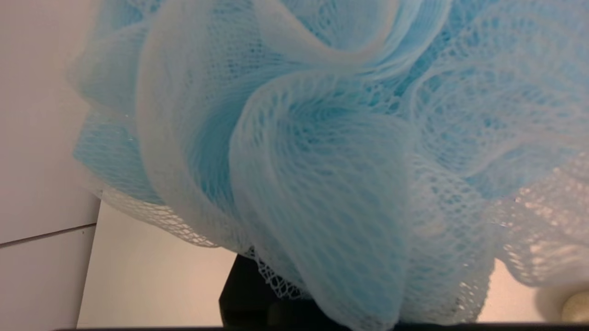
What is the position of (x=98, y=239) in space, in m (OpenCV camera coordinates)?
(-0.205, 0.076, 0.308)

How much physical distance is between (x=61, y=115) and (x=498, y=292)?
0.42 meters

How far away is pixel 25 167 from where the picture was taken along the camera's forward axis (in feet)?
0.74

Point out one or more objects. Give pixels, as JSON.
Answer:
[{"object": "pouf", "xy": [322, 151]}]

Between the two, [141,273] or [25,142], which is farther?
[141,273]

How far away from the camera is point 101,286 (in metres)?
0.31

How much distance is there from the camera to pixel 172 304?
0.979 ft

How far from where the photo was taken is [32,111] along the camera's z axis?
8.82 inches

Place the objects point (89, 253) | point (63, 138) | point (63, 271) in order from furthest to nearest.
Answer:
point (89, 253), point (63, 271), point (63, 138)

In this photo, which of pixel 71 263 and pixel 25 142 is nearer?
pixel 25 142

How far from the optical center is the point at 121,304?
11.94 inches

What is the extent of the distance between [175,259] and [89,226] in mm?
99

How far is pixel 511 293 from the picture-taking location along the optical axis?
0.880 ft

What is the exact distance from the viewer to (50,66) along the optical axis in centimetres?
23.2

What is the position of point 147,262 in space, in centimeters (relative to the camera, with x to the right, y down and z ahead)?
(-15.1, 9.7, 30.3)

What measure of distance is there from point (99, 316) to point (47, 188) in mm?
149

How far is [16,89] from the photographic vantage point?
0.21 meters

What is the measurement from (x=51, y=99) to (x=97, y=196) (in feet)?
0.37
